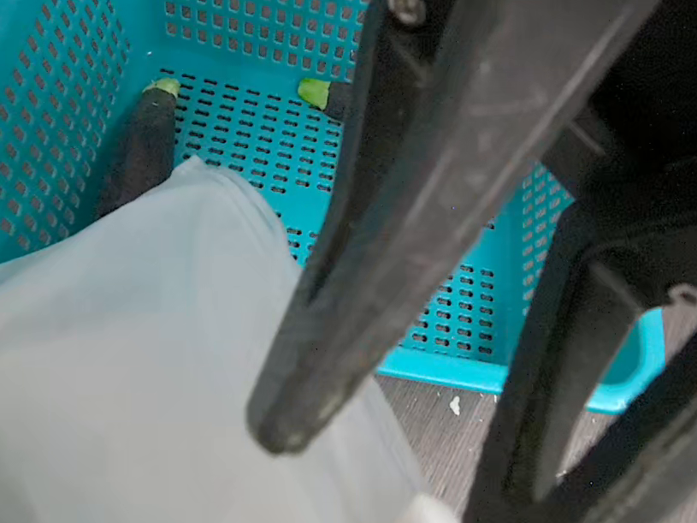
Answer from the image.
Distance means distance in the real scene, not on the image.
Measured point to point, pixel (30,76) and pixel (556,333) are 30.2 centimetres apart.
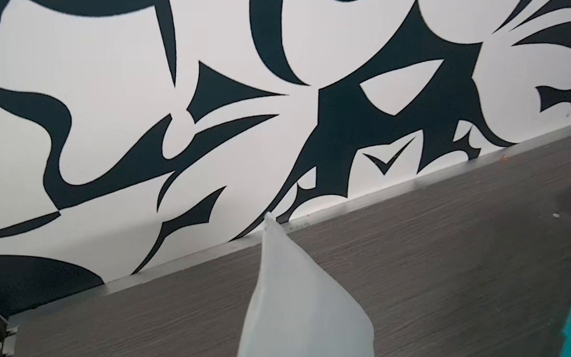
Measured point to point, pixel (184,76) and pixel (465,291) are 39.2 centimetres apart.
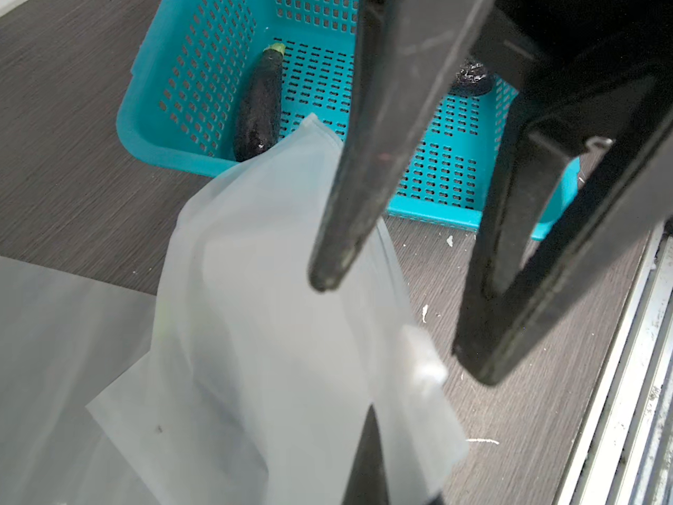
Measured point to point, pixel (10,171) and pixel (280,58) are 26.7 centimetres apart.
